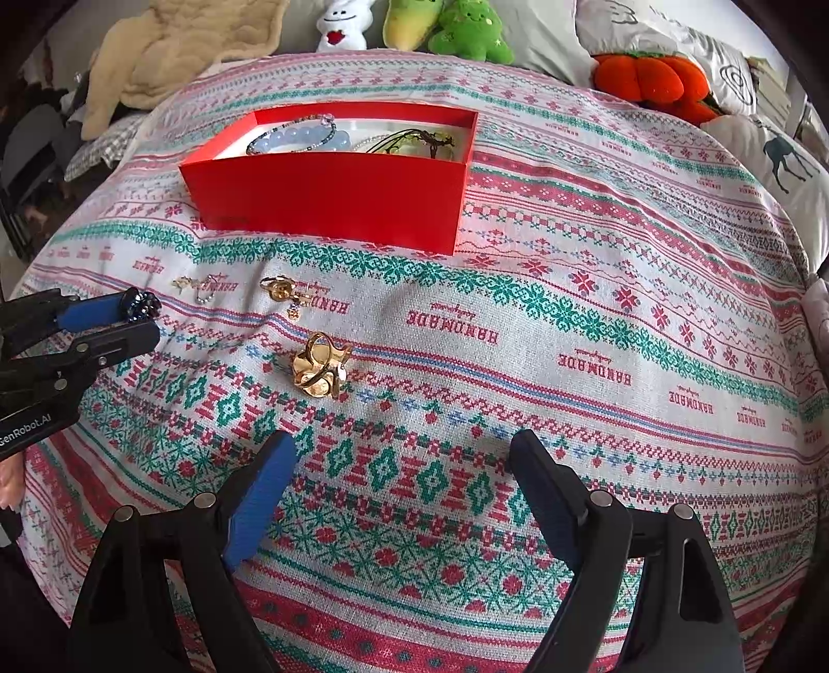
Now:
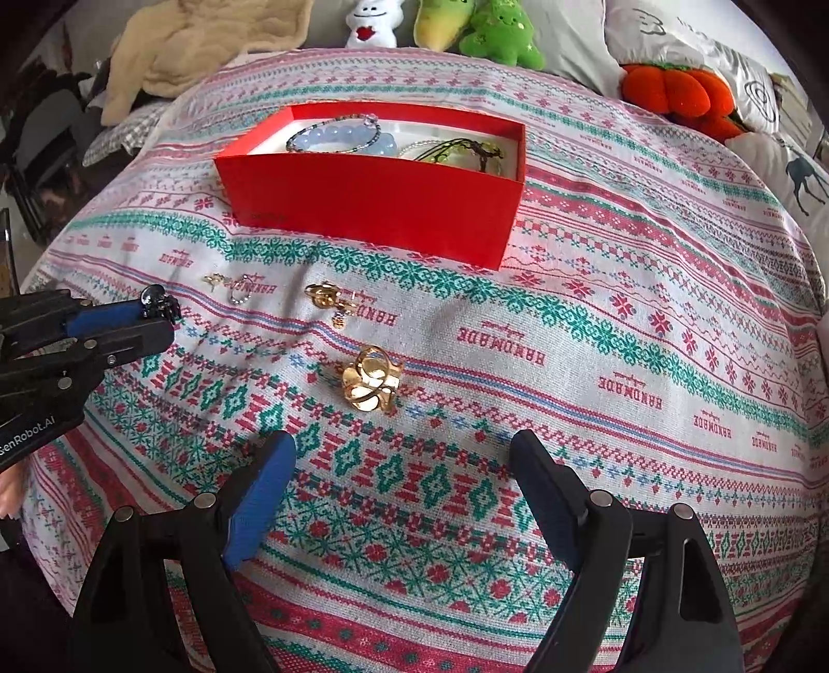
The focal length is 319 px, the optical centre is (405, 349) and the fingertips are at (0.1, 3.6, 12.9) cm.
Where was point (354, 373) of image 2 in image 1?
[305, 361]
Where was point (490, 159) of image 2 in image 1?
[441, 147]
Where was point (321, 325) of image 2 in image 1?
[277, 317]
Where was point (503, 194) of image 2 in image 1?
[450, 178]
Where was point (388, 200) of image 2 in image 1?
[339, 193]
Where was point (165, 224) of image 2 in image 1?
[137, 233]
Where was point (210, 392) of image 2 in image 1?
[174, 385]
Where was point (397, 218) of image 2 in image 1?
[353, 211]
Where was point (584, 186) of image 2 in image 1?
[545, 171]
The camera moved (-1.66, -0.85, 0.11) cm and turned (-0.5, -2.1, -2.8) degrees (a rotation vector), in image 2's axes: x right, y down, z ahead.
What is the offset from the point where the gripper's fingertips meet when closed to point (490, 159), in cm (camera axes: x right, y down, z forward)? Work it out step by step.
In image 1: (441, 147)
Lens distortion: too large to triangulate
Estimated depth ≈ 16.0 cm
Right of the camera ≈ 5.0 cm
Down from the camera ≈ -11.3 cm
Offset = (right, down, depth) - fingertips = (5.0, -11.3, 16.0) - (0.1, 3.6, 12.9) = (4.9, -14.9, 3.1) cm
Would closing now pinch that exact spot? no
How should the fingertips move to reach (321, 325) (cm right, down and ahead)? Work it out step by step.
In image 1: (277, 317)
Lens distortion: too large to triangulate
Estimated depth ≈ 14.7 cm
Right of the camera = (x - centre x) · depth / focal length = (321 - 405) · 14.7 / 319 = -3.9 cm
Down from the camera = (y - centre y) · depth / focal length = (325 - 349) · 14.7 / 319 = -1.1 cm
Offset = (right, down, depth) - fingertips = (-3.9, -1.1, 14.7) - (0.1, 3.6, 12.9) = (-4.0, -4.7, 1.8) cm
Would closing now pinch that exact spot? no
